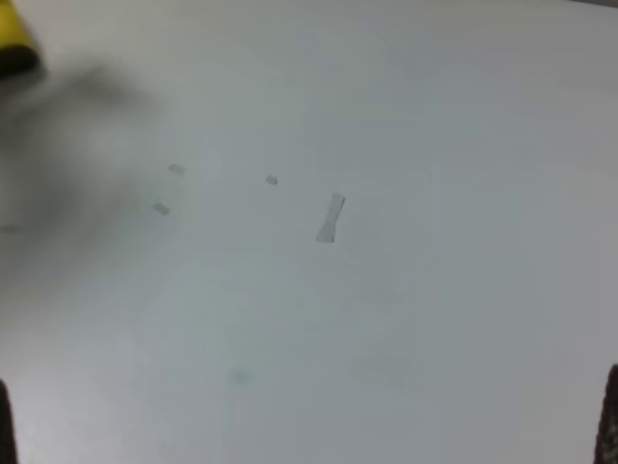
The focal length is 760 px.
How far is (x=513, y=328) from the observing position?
0.422 meters

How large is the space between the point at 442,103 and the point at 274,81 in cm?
12.3

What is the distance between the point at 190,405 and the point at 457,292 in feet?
0.531

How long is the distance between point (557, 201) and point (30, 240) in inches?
12.78

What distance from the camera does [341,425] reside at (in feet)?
1.262

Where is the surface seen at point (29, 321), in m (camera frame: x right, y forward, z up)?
(-0.157, 0.426, -0.050)

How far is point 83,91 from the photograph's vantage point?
556 millimetres

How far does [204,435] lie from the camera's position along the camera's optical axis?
1.251 ft

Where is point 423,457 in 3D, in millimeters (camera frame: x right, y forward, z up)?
(55, 374, -109)

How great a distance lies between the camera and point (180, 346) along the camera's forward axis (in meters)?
0.415

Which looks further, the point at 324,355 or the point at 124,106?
the point at 124,106

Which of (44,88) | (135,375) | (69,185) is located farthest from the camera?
(44,88)

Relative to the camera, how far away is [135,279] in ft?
1.459

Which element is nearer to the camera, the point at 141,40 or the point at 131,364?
the point at 131,364

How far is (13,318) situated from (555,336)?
0.299 metres

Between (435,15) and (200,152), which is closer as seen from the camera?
(200,152)

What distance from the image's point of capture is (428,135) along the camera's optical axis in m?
0.523

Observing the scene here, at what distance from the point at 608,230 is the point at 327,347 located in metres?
0.188

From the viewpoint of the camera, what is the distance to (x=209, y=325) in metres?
0.424

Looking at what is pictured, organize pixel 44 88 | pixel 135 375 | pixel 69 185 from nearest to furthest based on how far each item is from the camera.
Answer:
pixel 135 375
pixel 69 185
pixel 44 88

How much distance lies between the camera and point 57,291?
44.0 centimetres

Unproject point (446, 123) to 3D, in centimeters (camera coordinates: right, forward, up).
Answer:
(9.4, 53.1, 7.4)

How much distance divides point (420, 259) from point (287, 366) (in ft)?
0.347
